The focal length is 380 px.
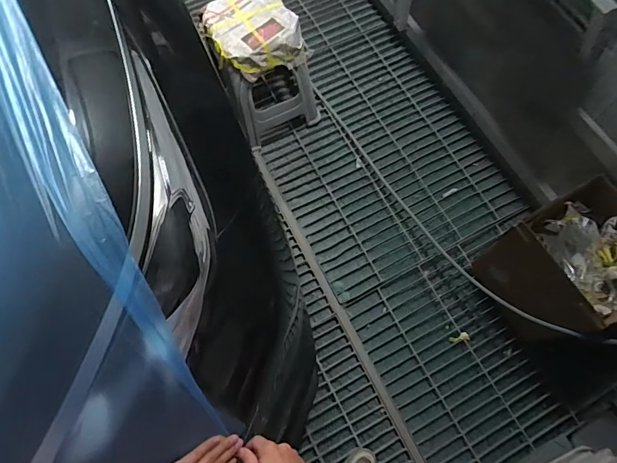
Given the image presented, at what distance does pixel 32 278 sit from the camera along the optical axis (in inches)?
17.29

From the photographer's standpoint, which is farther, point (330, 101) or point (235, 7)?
point (330, 101)

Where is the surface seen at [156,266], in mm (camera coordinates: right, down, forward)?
(-208, 49, 546)

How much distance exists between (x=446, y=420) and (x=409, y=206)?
2.708 ft

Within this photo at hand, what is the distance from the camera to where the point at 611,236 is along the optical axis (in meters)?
1.099

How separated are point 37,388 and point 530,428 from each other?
144.1 centimetres

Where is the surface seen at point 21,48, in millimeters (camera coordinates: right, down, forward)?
(-330, -211, 477)

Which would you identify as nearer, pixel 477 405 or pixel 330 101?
pixel 477 405

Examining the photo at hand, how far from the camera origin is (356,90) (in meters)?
1.806

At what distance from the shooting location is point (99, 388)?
513 millimetres

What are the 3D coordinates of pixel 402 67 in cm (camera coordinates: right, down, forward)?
(46.1, -78.8, 185.3)

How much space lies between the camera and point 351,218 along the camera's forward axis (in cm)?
157.6

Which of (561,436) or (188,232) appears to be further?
(561,436)

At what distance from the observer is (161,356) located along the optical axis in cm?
53.2

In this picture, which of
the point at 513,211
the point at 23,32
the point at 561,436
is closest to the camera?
the point at 23,32

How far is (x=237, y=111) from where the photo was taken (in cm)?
147.4

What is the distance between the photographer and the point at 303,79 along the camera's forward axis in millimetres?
1478

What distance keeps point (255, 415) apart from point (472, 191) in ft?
4.170

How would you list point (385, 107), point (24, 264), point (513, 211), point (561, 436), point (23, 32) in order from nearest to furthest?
point (24, 264)
point (23, 32)
point (561, 436)
point (513, 211)
point (385, 107)

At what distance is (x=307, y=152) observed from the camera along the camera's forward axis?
5.586ft

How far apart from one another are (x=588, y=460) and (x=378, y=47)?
182.1cm

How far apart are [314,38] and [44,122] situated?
1.697 m

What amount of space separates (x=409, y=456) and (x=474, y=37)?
1.602m
